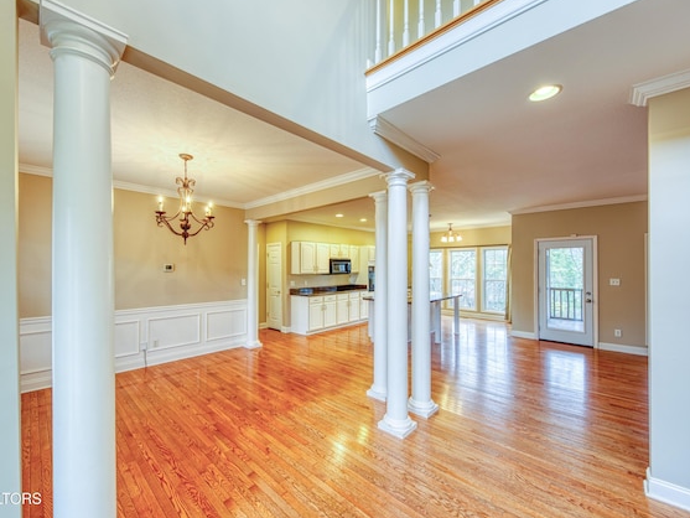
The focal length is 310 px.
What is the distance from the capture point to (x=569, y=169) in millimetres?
3784

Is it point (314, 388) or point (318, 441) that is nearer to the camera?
point (318, 441)

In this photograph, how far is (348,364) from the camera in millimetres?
4601

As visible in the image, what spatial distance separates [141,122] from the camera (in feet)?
7.68

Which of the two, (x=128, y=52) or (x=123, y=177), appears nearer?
(x=128, y=52)

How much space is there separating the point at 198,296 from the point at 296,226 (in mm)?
2610

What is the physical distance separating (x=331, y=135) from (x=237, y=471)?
2.42 meters

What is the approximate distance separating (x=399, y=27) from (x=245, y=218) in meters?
3.71

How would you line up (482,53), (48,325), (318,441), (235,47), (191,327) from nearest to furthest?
(235,47) < (482,53) < (318,441) < (48,325) < (191,327)

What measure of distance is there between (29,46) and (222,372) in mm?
3761

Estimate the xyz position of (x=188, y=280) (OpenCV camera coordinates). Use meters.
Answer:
(-2.53, 0.35, 4.86)

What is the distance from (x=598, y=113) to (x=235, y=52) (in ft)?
8.37

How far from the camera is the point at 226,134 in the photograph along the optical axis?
8.51 ft

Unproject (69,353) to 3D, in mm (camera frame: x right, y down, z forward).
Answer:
(-901, 310, 961)

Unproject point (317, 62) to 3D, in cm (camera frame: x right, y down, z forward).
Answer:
(-18, -121, 192)

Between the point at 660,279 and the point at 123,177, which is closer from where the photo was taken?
the point at 660,279

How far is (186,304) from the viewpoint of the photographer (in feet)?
15.8

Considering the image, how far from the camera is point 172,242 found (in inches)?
183

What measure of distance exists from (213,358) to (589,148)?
17.6ft

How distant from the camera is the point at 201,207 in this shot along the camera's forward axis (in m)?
4.95

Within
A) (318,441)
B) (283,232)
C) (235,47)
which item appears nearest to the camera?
(235,47)

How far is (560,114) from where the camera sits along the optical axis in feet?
7.87

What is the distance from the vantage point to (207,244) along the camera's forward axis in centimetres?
506
